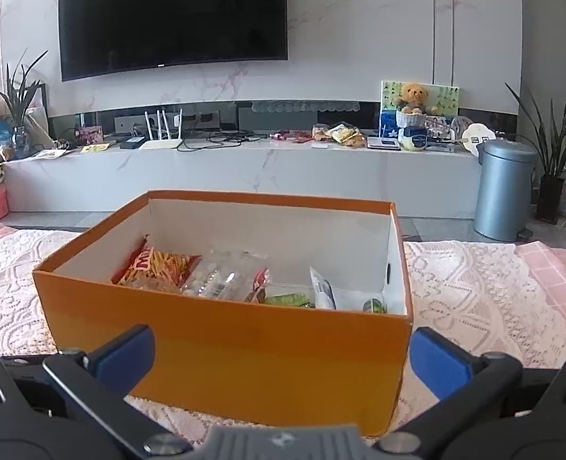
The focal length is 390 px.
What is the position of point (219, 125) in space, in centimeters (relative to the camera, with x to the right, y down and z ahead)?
(-31.3, -51.5, 191.7)

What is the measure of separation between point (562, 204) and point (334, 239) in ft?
6.057

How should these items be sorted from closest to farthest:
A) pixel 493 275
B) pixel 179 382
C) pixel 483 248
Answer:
1. pixel 179 382
2. pixel 493 275
3. pixel 483 248

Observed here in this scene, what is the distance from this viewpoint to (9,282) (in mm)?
470

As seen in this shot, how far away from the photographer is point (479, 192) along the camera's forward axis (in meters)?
1.570

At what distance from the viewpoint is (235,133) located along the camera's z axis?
191.9 centimetres

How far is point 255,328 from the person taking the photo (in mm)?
244

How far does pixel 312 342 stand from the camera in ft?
0.787

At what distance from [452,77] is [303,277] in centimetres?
166.5

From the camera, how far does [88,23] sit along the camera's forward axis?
1628 mm

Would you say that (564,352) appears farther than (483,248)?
No

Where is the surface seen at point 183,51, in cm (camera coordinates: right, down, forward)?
(-45.9, -82.4, 167.4)

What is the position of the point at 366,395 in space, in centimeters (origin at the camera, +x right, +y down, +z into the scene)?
(5.7, 11.2, 25.1)

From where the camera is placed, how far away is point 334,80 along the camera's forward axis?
1.765m

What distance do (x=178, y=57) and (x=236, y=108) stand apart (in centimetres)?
38.1

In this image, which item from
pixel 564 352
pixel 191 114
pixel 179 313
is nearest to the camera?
pixel 179 313

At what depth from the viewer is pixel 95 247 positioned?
1.191 feet

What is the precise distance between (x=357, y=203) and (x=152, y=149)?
1.492 meters

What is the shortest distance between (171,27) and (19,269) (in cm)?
150.3

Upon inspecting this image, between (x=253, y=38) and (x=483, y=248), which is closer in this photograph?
(x=483, y=248)

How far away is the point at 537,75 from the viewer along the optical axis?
1.626m

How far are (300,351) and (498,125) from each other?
195.1 cm

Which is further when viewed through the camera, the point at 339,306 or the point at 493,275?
the point at 493,275
